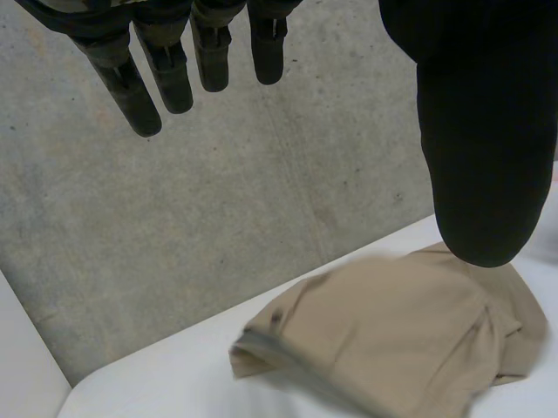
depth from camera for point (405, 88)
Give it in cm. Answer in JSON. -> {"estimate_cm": 75.6}
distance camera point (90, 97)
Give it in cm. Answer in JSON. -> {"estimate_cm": 60.6}
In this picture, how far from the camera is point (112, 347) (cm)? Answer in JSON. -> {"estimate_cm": 67.6}
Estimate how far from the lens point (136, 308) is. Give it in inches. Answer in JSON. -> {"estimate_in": 26.7}
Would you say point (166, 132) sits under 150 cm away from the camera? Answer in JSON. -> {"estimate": true}
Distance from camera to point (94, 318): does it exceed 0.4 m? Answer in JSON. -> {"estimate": true}
